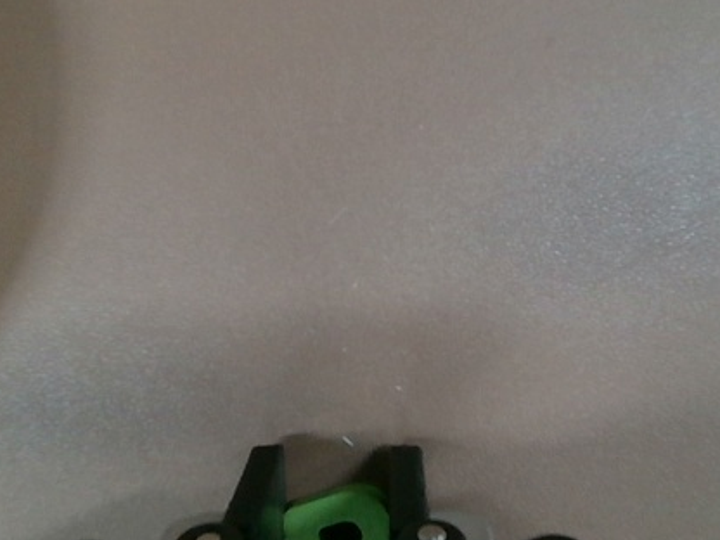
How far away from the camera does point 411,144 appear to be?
166 mm

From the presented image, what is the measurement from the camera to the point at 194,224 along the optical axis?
0.171 metres

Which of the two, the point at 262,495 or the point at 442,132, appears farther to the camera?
the point at 442,132

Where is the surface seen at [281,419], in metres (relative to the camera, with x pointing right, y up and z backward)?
(-0.019, -0.036, -0.166)

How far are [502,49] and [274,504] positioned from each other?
0.120m

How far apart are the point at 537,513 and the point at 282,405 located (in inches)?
2.58

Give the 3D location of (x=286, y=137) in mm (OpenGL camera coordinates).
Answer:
(-19, 34, -169)

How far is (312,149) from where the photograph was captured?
0.168 metres

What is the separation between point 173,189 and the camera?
0.172 metres

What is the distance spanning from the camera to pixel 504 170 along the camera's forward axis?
0.163m

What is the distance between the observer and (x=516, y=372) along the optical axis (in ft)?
0.527

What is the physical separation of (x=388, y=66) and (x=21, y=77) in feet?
0.321

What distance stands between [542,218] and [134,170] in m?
0.104

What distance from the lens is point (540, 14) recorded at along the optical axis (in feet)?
0.538

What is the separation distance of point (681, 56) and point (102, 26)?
5.85 inches

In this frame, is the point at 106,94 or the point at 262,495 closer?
the point at 262,495

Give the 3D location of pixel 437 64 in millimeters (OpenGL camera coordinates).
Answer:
(19, 52, -166)

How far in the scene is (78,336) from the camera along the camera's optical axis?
0.566 feet

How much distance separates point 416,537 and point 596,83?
11.3 cm

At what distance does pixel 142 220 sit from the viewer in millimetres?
172

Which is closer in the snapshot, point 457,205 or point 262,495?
point 262,495
